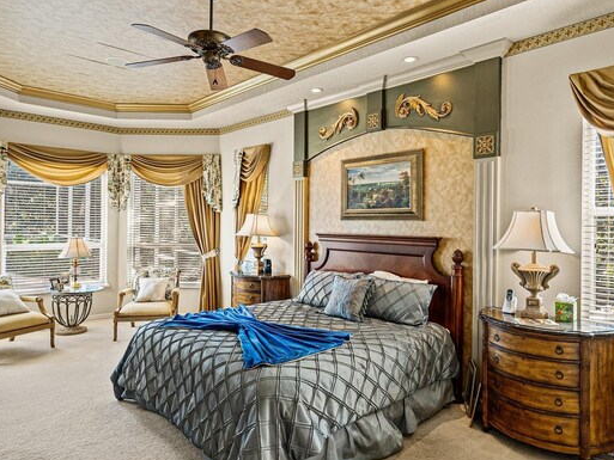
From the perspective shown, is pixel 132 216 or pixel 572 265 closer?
pixel 572 265

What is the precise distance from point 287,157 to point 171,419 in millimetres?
3420

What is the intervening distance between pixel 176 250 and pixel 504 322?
515cm

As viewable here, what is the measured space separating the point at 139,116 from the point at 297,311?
12.6 ft

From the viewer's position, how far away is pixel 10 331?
15.2ft

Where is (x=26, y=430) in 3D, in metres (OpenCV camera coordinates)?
(-1.98, 1.43, 3.09)

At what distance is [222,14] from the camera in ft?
11.3

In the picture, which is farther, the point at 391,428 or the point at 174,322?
the point at 174,322

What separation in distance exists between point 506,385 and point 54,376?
4002mm

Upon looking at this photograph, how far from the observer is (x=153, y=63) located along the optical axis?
10.5 feet

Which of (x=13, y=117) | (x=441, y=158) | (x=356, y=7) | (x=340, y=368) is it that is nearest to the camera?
(x=340, y=368)

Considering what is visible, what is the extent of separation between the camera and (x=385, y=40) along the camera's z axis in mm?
3597

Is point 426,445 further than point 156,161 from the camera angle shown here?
No

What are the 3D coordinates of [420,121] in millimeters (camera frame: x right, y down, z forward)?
(1064, -1016, 4027)

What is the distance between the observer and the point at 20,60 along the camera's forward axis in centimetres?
445

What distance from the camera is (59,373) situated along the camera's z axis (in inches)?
169

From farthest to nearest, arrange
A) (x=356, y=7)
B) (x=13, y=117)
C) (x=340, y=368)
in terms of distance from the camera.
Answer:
1. (x=13, y=117)
2. (x=356, y=7)
3. (x=340, y=368)

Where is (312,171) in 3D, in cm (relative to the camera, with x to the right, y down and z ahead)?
(7, -69, 514)

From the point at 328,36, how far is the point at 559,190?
2287 mm

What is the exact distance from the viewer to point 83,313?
6.06 m

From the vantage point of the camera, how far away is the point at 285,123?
218 inches

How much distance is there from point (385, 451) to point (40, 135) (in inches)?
236

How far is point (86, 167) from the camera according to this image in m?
6.37
